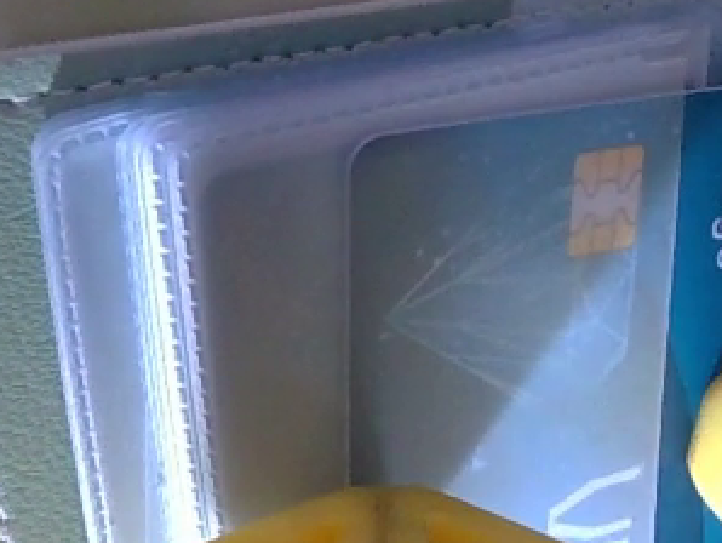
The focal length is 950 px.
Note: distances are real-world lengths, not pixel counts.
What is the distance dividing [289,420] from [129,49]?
35 mm

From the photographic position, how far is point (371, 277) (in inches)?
3.34

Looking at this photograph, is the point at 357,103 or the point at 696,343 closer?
the point at 357,103

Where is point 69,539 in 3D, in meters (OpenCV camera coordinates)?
(-0.026, 0.024, 0.088)

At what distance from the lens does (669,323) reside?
0.10 m

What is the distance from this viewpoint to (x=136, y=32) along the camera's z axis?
0.260 feet

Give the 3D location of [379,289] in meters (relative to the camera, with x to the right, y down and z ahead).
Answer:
(0.002, 0.001, 0.086)

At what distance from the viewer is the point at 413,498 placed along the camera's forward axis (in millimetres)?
89

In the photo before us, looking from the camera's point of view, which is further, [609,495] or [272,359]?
[609,495]

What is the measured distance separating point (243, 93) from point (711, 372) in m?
0.06

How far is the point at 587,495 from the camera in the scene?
0.357 feet

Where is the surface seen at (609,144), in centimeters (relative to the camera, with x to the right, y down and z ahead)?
(2.4, -1.2, 9.1)

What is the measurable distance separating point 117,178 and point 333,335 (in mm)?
24

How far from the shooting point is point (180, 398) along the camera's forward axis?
8.3cm

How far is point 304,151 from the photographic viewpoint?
0.252ft

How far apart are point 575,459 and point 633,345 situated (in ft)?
0.05

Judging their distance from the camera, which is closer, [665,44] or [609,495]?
[665,44]

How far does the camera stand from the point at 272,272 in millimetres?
80

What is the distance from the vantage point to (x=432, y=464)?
3.84 inches
